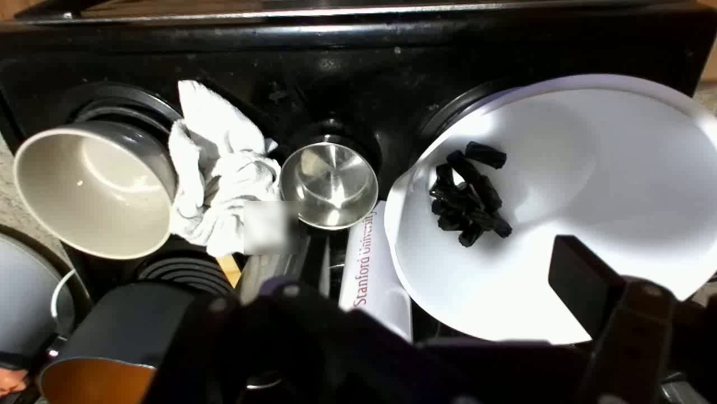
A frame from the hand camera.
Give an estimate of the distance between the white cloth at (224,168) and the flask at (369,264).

18.1 centimetres.

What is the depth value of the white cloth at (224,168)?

42.9 centimetres.

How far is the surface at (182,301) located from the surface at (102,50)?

32.2 centimetres.

